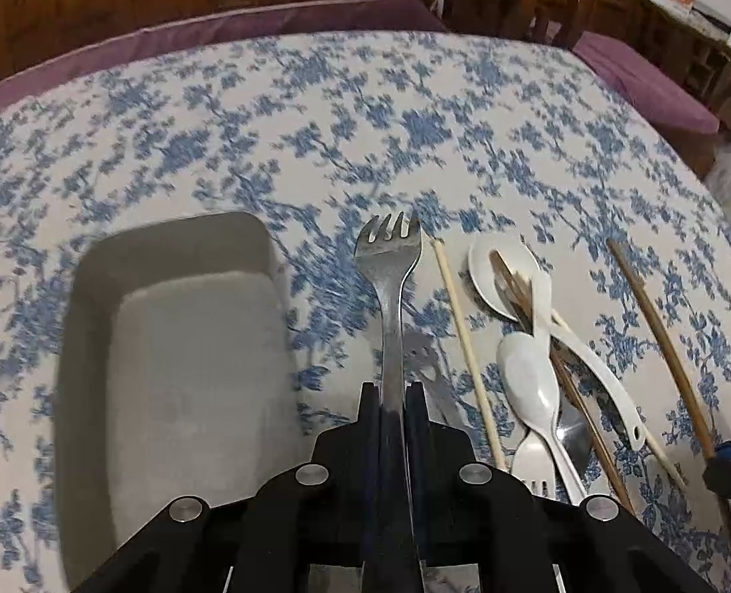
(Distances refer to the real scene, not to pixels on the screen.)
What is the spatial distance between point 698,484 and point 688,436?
36 millimetres

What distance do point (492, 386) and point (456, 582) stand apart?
114 mm

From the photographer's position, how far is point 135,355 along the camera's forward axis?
221 millimetres

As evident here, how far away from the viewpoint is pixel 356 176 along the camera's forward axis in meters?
0.320

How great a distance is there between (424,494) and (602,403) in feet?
0.666

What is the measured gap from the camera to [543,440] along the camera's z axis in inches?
7.94

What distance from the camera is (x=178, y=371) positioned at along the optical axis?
0.218 meters

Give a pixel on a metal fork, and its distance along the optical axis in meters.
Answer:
(390, 320), 0.139 meters

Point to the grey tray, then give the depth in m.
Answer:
(174, 373), 0.217 m

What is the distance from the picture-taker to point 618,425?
0.696 ft

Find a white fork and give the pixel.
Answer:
[534, 459]

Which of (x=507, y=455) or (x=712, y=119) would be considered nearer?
(x=507, y=455)

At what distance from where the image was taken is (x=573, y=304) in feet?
0.860

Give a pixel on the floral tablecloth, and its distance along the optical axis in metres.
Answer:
(194, 127), 0.357 metres

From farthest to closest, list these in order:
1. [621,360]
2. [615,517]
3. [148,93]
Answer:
[148,93] > [621,360] > [615,517]

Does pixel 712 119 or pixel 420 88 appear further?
pixel 712 119

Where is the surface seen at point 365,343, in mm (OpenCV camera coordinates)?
(0, 28, 238)

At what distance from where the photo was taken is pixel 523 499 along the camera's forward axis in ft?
0.222

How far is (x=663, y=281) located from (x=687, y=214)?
0.138 meters

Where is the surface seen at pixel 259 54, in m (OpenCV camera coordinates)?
(-0.145, -0.316, 0.457)

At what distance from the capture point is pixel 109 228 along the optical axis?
279 mm
